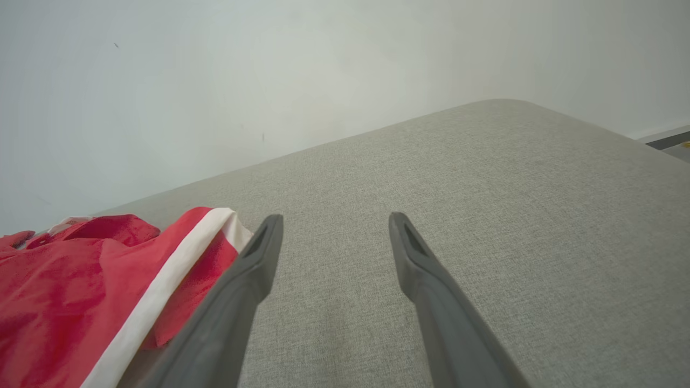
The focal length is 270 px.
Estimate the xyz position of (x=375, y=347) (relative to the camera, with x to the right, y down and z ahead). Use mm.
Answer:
(17, 81, 159)

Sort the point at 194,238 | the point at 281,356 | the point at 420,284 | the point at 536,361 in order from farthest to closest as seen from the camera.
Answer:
the point at 194,238 → the point at 281,356 → the point at 536,361 → the point at 420,284

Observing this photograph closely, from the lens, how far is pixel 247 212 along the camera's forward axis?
30.4 cm

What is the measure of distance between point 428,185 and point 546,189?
0.322 feet

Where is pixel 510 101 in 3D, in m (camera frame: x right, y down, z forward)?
(0.268, -0.186, 0.431)

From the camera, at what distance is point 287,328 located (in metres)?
0.181

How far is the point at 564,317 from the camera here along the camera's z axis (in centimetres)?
14.7

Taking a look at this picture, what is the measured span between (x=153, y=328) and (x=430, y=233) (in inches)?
8.64

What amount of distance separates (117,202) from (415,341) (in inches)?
31.13

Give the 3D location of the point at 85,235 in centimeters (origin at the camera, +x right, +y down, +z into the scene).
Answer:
(-27.8, 2.2, 27.0)

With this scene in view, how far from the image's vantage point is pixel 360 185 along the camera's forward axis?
29.1 cm

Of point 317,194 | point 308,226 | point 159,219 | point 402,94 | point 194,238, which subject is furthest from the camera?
point 402,94

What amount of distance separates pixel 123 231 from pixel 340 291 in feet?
0.871

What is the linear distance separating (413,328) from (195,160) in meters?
0.625

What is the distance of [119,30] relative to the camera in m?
0.466

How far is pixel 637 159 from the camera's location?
232 millimetres

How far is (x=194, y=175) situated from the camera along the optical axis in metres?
0.625

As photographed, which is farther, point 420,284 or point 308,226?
point 308,226

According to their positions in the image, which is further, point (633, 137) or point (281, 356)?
point (633, 137)

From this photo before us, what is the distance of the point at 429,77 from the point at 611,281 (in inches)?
20.33

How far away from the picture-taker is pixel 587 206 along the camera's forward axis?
20.1cm

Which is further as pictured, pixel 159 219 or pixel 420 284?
pixel 159 219

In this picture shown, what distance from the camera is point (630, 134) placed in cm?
64.8
